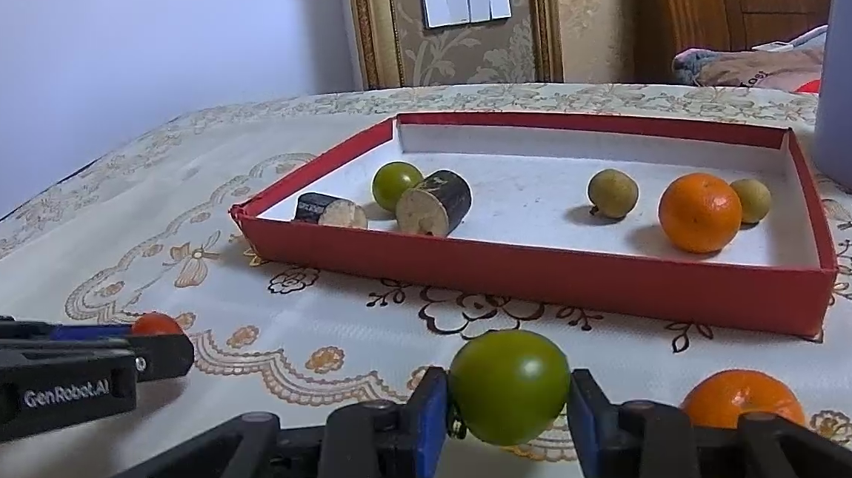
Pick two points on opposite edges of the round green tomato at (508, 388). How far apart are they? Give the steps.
Actual size ≈ 3.1 cm
Opposite edges: (508, 330), (508, 448)
Size in the image = 448 - 330 = 118 px
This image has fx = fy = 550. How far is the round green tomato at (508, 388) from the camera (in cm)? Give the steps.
Distance = focal length · actual size / size in the image = 550 · 3.1 / 118 = 14.4 cm
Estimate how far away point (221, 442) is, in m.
0.08
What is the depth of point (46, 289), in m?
0.32
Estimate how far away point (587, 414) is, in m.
0.11
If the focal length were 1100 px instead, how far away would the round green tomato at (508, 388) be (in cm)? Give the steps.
Distance = focal length · actual size / size in the image = 1100 · 3.1 / 118 = 28.9 cm
